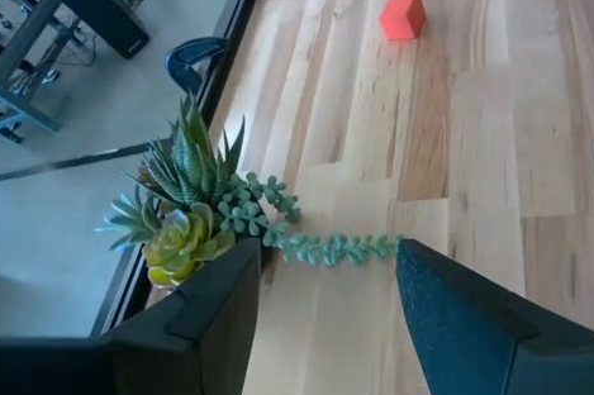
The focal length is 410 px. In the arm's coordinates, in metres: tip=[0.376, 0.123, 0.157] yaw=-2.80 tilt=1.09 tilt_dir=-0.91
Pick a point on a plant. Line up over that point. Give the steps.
Plant: at (198, 209)
Where the gripper would land: (474, 383)
Offset right in the image ≈ -0.147 m
Offset up in the image ≈ 0.118 m
Image right, in the arm's axes = (cos(yaw), sin(yaw)) = (cos(-2.80), sin(-2.80)) = (-0.942, -0.335)
Image up, in the arm's axes = (-sin(yaw), cos(yaw)) = (0.335, -0.942)
Move = offset right × image right + offset up × image up = -0.147 × (-0.942, -0.335) + 0.118 × (0.335, -0.942) = (0.178, -0.062) m
New position = tip + move = (0.376, 0.123) + (0.178, -0.062) = (0.554, 0.061) m
Length of the move = √(0.178² + (-0.062)²) = 0.188 m
Lined up before moving (within 0.02 m)? 0.188 ≥ 0.02, so no
